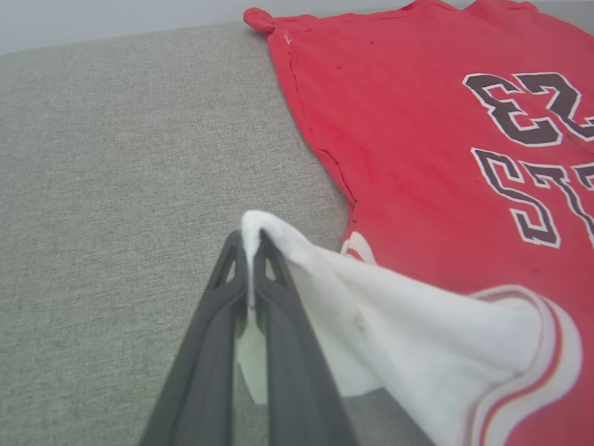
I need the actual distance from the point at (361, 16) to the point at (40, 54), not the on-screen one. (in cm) 33.3
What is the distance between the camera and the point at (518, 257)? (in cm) 18.0
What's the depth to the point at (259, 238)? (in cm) 9.0
